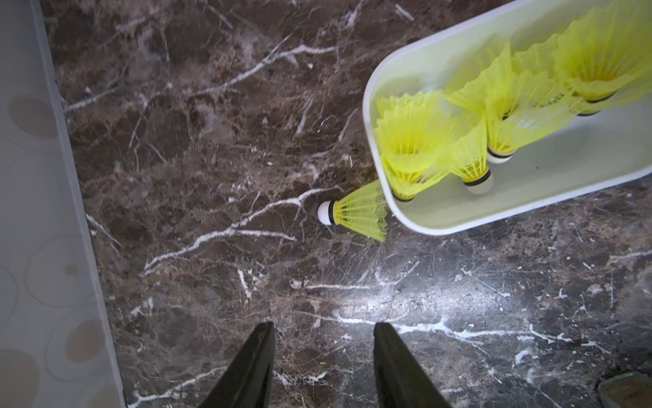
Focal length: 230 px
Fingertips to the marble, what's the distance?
30.6cm

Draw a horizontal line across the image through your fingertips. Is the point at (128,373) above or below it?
below

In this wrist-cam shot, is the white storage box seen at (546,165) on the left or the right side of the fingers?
right

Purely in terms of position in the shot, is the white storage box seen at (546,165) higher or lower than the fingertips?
higher

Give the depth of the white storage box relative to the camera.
25.2cm

